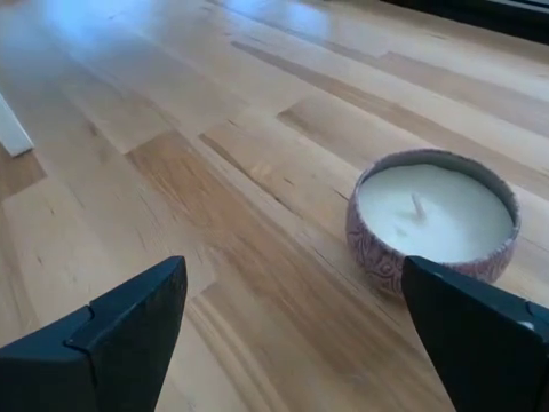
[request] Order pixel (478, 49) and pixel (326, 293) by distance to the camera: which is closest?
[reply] Pixel (326, 293) is closer.
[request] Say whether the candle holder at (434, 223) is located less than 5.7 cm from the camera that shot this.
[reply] No
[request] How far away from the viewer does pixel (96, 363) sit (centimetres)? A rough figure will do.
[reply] About 6 cm from the camera.
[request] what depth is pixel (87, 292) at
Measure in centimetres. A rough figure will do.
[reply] Its depth is about 17 cm.
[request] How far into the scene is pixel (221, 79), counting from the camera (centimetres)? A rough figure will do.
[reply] It's roughly 29 cm from the lens.
